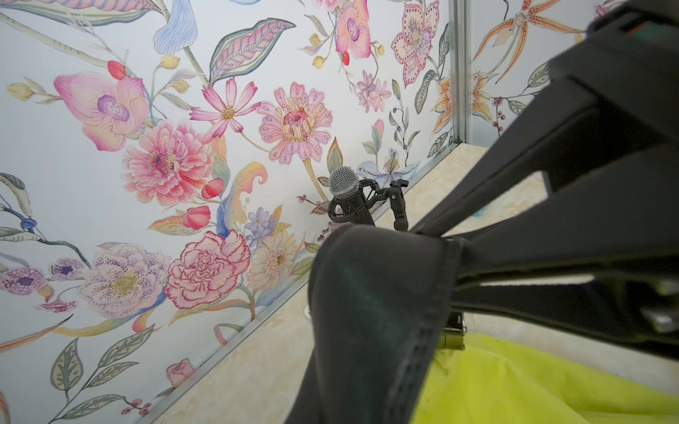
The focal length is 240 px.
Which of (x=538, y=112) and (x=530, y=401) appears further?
(x=530, y=401)

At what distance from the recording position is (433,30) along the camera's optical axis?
56.8cm

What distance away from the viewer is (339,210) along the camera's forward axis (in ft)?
1.366

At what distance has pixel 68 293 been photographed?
1.094ft

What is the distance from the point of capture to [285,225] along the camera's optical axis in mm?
503

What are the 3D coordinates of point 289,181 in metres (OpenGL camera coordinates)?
(-0.092, 0.047, -0.476)

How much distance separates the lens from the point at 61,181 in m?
0.296

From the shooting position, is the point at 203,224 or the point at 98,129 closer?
the point at 98,129

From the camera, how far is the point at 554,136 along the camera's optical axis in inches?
2.62

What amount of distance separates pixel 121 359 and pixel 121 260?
0.177 meters

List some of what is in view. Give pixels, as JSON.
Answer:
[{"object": "belt", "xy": [370, 312]}, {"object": "metal fitting", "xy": [454, 330]}]

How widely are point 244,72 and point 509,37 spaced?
1.927 ft

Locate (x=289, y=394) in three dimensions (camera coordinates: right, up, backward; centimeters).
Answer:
(-7.6, -28.8, -38.8)

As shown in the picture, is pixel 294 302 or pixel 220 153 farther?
pixel 294 302

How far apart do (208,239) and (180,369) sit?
264 mm

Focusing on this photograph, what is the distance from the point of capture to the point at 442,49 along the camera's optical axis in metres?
0.609

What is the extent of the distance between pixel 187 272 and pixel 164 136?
216mm

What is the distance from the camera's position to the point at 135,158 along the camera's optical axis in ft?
1.082
